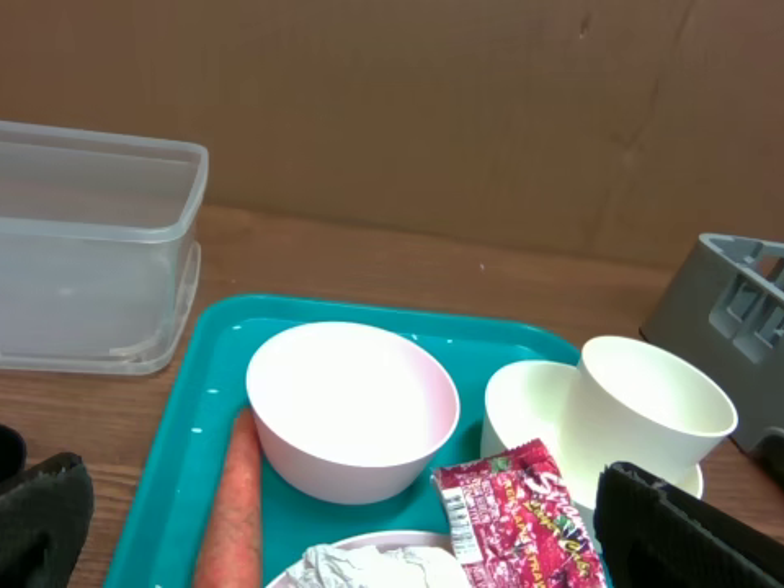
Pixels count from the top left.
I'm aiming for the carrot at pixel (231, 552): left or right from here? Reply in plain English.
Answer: The side of the gripper that the carrot at pixel (231, 552) is on is the left.
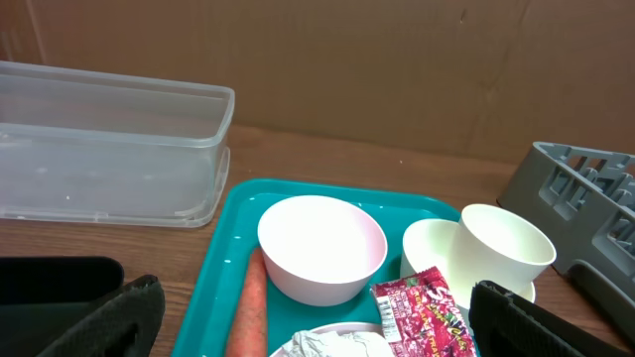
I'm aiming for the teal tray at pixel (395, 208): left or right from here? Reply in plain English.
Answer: The side of the gripper that the teal tray at pixel (395, 208) is on is the right.
